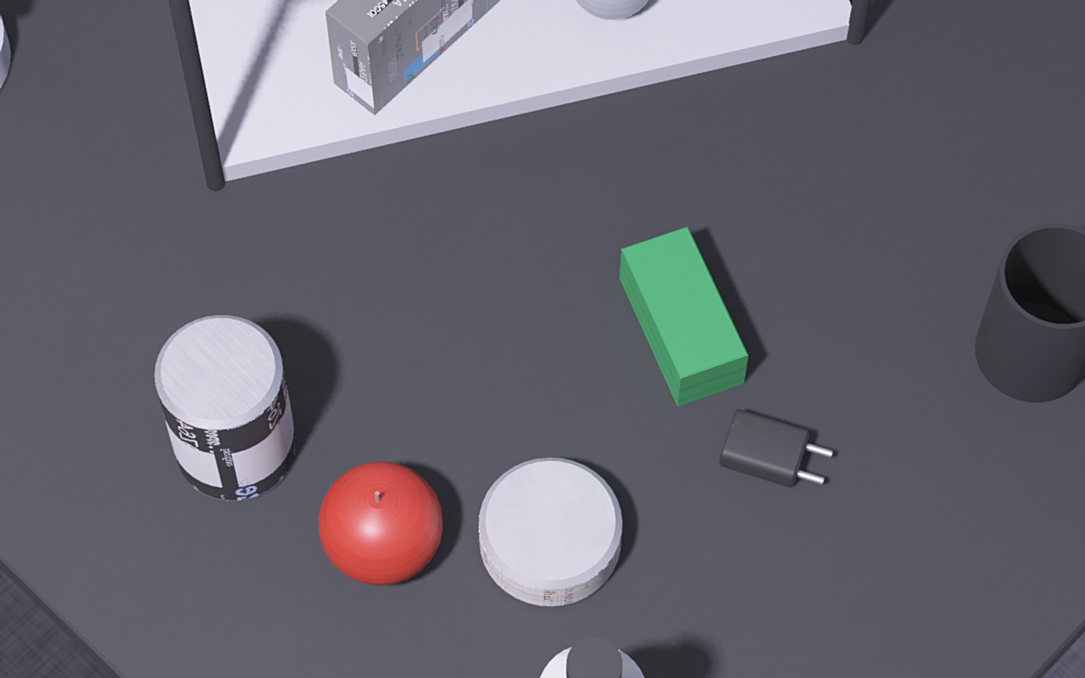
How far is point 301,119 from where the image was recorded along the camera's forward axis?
5.761ft

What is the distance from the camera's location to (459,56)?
1778 millimetres

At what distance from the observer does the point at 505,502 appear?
5.297 feet

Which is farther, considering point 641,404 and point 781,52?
point 781,52

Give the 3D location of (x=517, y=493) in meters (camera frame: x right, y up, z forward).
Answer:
(-0.015, -0.092, 1.617)

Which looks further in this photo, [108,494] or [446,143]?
[446,143]

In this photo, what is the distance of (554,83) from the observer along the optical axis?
5.804 feet

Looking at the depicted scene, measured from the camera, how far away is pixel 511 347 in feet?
5.58

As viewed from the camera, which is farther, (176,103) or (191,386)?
(176,103)

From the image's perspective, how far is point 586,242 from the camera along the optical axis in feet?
5.69

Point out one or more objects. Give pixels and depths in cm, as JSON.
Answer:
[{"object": "block", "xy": [683, 316], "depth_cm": 166.5}]

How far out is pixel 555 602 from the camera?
63.46 inches

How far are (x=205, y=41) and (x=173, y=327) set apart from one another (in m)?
0.20

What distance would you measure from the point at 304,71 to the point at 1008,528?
0.54 m

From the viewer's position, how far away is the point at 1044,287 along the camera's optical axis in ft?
5.55

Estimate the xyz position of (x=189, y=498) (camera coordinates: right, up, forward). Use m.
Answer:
(-0.215, -0.097, 1.653)

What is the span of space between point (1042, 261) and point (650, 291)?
24.0 centimetres

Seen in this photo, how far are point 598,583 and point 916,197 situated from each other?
0.34 metres
